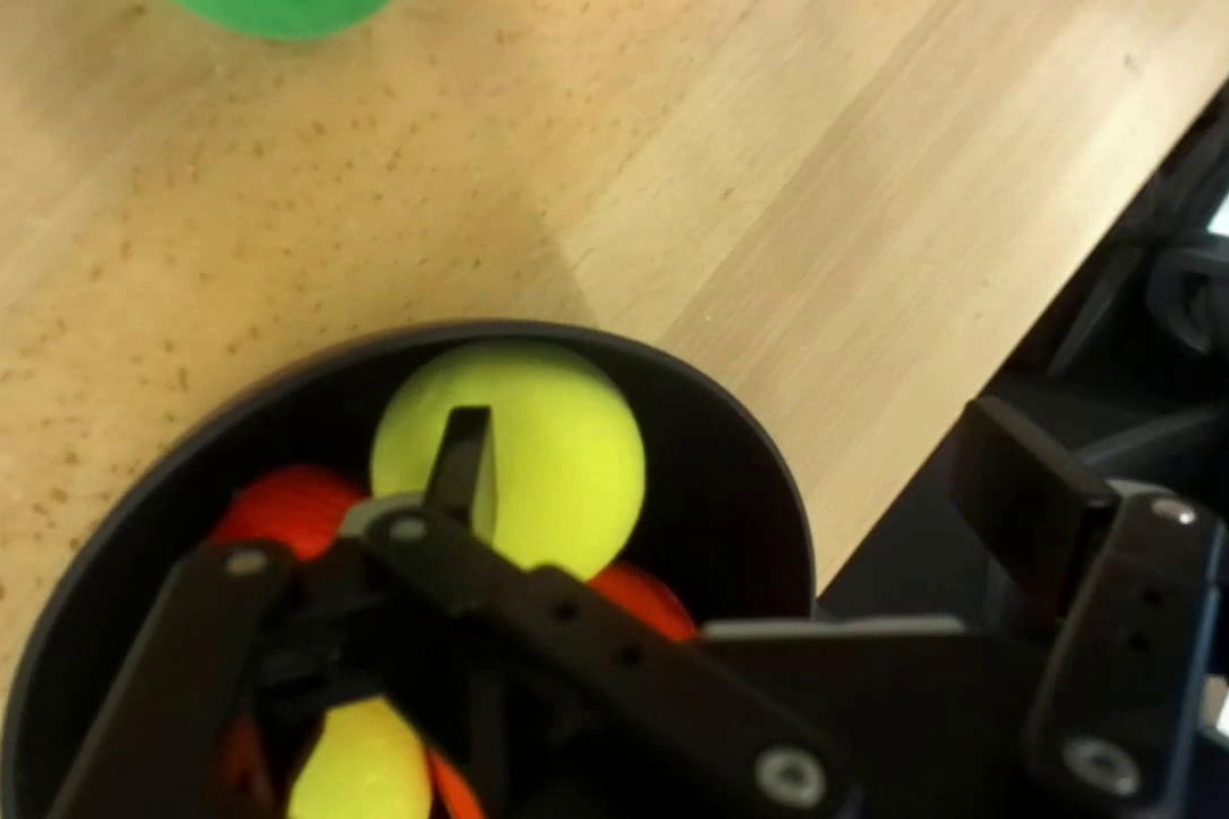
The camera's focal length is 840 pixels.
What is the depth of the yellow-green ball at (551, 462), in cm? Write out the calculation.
Actual size ≈ 5.6 cm
Opposite edges: (399, 387), (639, 505)
Size in the image = sqrt((639 - 399)^2 + (505 - 387)^2) = 267 px
Depth = focal length * actual size / size in the image = 840 * 5.6 / 267 = 17.6 cm
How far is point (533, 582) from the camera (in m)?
0.09
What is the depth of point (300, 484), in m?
0.18
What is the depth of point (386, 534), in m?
0.11
